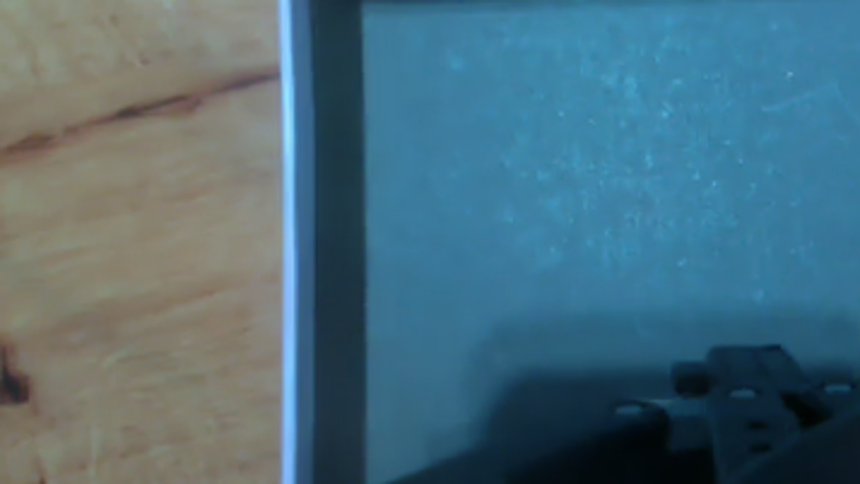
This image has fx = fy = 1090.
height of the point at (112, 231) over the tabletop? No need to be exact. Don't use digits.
zero inches

